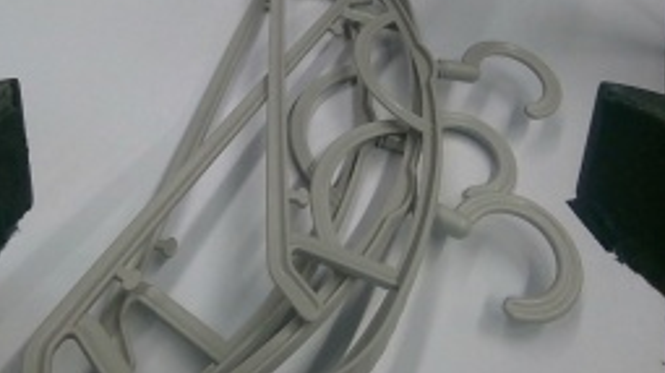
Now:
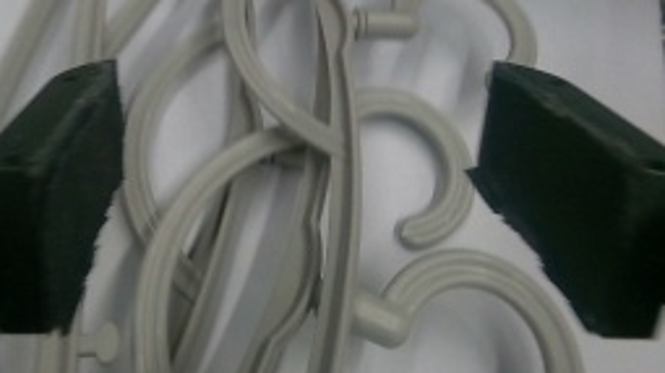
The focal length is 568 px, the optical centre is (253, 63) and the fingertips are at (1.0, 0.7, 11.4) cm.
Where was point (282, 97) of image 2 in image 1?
[393, 100]
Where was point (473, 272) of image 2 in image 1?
[513, 205]
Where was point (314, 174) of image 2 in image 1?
[412, 147]
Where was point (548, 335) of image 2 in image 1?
[559, 244]
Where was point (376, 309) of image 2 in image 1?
[451, 214]
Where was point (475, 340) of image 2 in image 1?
[513, 257]
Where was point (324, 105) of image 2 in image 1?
[418, 109]
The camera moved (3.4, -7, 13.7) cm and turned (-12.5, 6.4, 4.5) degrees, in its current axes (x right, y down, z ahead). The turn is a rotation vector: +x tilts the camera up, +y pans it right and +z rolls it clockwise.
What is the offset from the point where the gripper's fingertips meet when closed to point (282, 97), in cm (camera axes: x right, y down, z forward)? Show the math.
In image 1: (393, 100)
Lens distortion: small
Without the rotation = (393, 100) rotated by (12.5, -6.4, -4.5) degrees = (326, -33)
Disparity in y = -33 − 97 = -130 px
Pixels from centre = -33 − 63 = -96 px
Depth = (focal length × move down − pixels from centre × move ahead) / disparity = (568 × (-7) − (-96) × 13.7) / (-130) = (-3976 − (-1315.2)) / (-130) = -2660.8 / (-130) = 20.5 cm
Right of the camera = (x − centre x) × depth / focal length = (282 − 253) × 20.5 / 568 = 1.0 cm
Down from the camera = (y − centre y) × depth / focal length = (97 − 63) × 20.5 / 568 = 1.2 cm
Offset = (right, down, depth) − fingertips = (1.0, 1.2, 20.5) − (1.0, 0.7, 11.4) = (0.0, 0.5, 9.1) cm
Would the fingertips close on that exact spot? no
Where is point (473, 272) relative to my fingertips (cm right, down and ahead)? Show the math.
In image 1: (513, 205)
Lens distortion: small
Without the rotation = (513, 205) rotated by (12.5, -6.4, -4.5) degrees = (439, 58)
Disparity in y = 58 − 272 = -214 px
Pixels from centre = 58 − 63 = -5 px
Depth = (focal length × move down − pixels from centre × move ahead) / disparity = (568 × (-7) − (-5) × 13.7) / (-214) = (-3976 − (-68.5)) / (-214) = -3907.5 / (-214) = 18.3 cm
Right of the camera = (x − centre x) × depth / focal length = (473 − 253) × 18.3 / 568 = 7.1 cm
Down from the camera = (y − centre y) × depth / focal length = (272 − 63) × 18.3 / 568 = 6.7 cm
Offset = (right, down, depth) − fingertips = (7.1, 6.7, 18.3) − (1.0, 0.7, 11.4) = (6.1, 6.0, 6.9) cm
Would the fingertips close on that exact spot? no
